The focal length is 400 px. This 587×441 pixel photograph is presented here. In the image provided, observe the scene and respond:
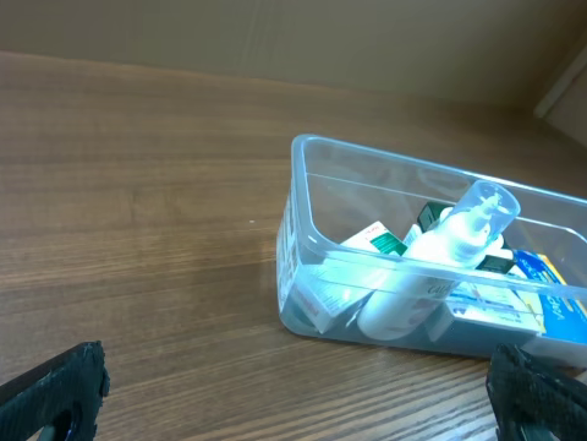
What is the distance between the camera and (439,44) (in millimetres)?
741

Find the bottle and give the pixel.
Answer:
[445,246]

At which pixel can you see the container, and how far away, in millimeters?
(311, 233), 233 millimeters

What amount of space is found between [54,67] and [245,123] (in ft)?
0.796

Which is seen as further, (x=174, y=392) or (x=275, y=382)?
(x=275, y=382)

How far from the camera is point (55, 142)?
15.10 inches

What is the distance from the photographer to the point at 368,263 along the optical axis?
0.237 m

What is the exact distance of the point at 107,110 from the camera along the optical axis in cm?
45.0

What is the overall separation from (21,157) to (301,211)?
0.903 feet

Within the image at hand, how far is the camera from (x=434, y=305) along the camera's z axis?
0.889 feet

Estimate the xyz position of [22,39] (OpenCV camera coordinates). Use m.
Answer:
(-0.334, -0.223, 0.491)

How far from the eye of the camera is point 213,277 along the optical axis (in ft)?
1.011

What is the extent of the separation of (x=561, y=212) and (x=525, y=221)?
34mm

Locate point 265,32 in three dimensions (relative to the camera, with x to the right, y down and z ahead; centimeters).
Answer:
(-4.2, -28.4, 60.1)

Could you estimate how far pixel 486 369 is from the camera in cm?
31.1

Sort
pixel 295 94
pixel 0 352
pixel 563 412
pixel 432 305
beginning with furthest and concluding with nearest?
pixel 295 94
pixel 432 305
pixel 0 352
pixel 563 412

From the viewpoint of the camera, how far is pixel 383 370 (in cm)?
28.5

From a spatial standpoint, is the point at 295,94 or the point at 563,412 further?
the point at 295,94

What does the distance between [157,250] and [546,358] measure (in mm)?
336
